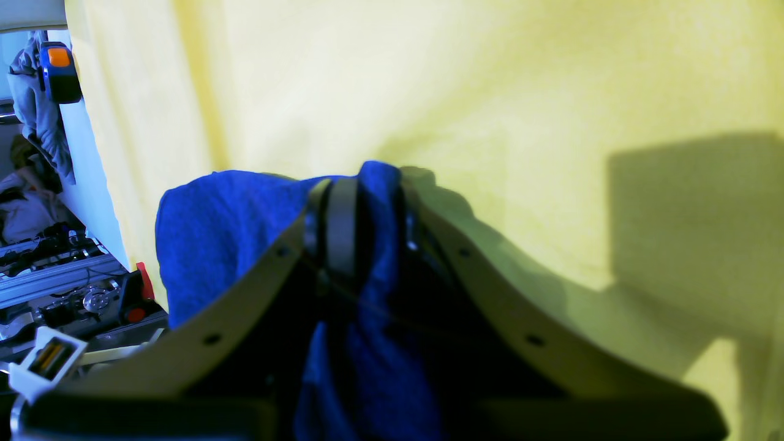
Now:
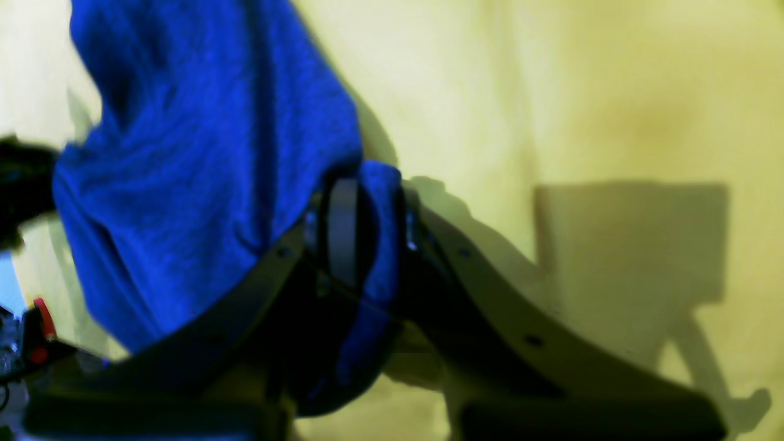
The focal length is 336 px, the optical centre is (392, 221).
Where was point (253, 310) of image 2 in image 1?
on the gripper
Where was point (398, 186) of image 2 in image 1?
on the gripper
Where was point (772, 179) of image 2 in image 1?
out of view
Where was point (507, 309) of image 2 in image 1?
on the gripper
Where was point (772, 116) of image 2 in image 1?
out of view
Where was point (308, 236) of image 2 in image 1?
on the gripper
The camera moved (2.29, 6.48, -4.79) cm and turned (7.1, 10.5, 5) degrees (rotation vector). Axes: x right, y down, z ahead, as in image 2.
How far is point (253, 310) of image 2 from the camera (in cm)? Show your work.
Match in image 1: it moves with the camera, so can't triangulate
Depth by eye ~ 6.6 cm
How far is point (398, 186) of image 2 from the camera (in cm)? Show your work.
Match in image 1: it moves with the camera, so can't triangulate
Depth by eye ~ 11.2 cm
